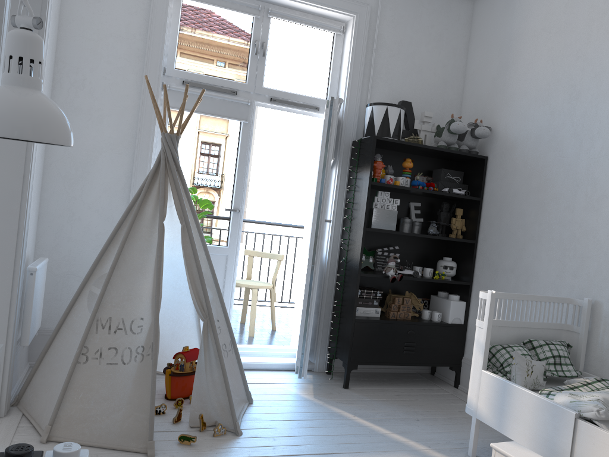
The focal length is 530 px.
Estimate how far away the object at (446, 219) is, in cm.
390.0
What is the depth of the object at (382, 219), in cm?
362.5
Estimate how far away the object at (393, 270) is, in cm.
354.9
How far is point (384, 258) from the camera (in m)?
3.81
